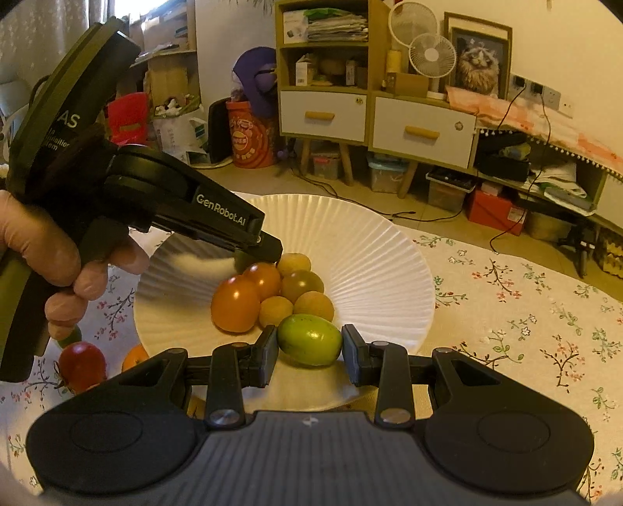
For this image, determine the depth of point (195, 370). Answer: 8.4 cm or so.
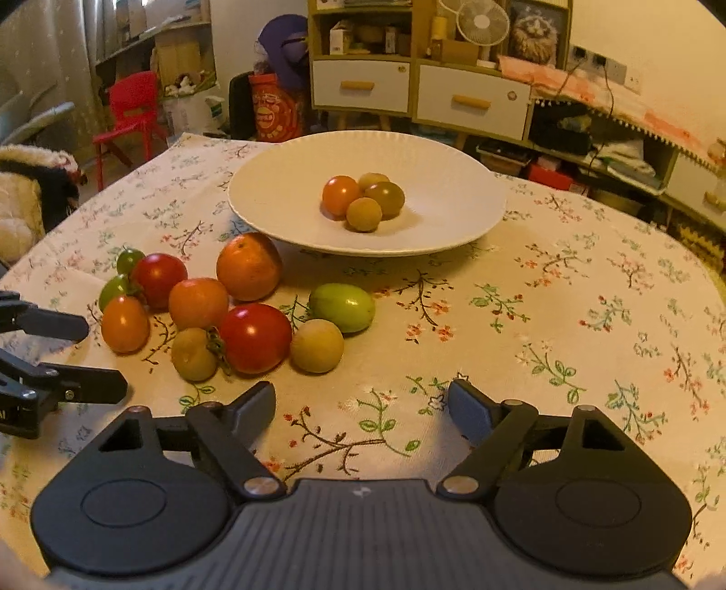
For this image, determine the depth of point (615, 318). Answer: 18.6 cm or so.
